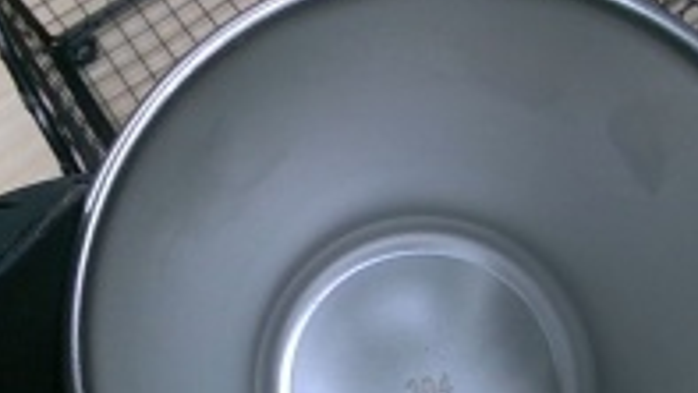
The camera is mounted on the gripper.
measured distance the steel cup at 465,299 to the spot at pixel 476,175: 0.020 m
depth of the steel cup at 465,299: 0.118 m
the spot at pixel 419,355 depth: 0.116 m
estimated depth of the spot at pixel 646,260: 0.102 m
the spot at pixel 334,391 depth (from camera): 0.115 m
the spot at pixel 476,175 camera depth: 0.112 m
